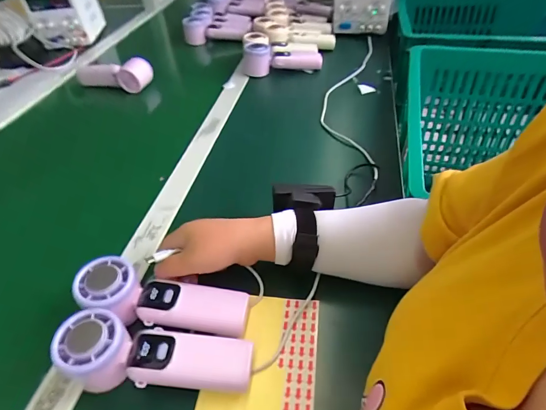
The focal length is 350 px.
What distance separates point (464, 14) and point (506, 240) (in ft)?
3.313

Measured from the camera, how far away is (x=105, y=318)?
304 millimetres

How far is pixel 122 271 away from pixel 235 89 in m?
0.480

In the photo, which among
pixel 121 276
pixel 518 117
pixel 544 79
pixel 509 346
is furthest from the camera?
pixel 518 117

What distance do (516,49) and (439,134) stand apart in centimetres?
20.9

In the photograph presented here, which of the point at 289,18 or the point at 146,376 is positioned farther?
the point at 289,18

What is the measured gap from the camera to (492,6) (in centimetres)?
92.4

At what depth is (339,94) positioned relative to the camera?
659 millimetres

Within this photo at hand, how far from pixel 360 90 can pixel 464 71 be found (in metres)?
0.210

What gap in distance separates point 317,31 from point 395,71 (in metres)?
0.235

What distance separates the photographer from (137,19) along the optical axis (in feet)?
4.415

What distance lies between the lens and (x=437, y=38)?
2.191ft

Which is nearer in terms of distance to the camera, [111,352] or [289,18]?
[111,352]

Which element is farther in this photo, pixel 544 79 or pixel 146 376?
pixel 544 79

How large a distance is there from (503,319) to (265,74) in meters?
0.700

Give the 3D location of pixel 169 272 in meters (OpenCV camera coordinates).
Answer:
(-0.106, 0.069, 0.352)

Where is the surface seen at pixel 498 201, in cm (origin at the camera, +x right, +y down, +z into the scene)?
(15.2, -0.2, 23.3)

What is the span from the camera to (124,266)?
13.42 inches

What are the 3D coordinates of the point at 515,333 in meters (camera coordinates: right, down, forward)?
(0.131, 0.069, 0.186)

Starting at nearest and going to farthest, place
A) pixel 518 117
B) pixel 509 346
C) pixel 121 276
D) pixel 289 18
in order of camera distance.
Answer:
pixel 509 346
pixel 121 276
pixel 518 117
pixel 289 18

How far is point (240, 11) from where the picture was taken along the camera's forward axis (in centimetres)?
103.4

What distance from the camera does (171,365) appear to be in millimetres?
290

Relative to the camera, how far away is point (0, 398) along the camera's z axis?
1.599 ft
